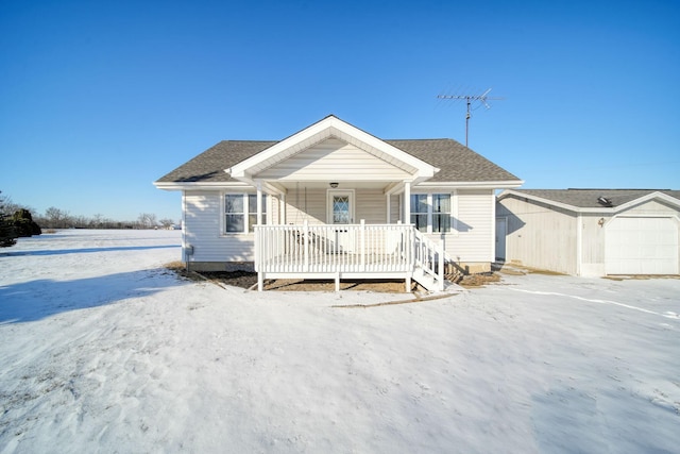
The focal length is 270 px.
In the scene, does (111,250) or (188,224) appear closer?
(188,224)

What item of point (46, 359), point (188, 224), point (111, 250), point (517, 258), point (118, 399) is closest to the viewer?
point (118, 399)

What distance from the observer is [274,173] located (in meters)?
7.18

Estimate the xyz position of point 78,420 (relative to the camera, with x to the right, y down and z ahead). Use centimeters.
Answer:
(-232, 172, 242)

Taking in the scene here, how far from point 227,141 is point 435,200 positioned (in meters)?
9.47

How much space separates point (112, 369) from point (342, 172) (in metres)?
5.76

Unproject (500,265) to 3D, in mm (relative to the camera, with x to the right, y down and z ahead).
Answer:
(7140, 1697, 12109)

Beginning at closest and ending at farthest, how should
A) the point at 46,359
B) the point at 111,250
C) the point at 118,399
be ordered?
1. the point at 118,399
2. the point at 46,359
3. the point at 111,250

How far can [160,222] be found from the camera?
261ft

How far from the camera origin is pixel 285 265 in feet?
23.0

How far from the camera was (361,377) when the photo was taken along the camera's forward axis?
10.3ft

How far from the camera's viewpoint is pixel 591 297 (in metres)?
6.61

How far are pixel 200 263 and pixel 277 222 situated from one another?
10.4 feet

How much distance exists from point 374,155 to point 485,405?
5.87 m

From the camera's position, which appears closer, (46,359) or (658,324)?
(46,359)

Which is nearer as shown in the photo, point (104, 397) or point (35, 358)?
point (104, 397)

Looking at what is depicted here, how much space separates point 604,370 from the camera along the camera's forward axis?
333 centimetres

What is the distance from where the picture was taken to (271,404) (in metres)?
2.67

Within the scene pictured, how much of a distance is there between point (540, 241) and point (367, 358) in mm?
10619

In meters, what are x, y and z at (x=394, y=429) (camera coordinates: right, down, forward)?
(0.47, 1.74, 2.36)

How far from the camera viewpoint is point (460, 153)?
11.4 metres

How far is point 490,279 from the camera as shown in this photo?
866 cm

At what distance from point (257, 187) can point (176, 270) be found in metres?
5.11
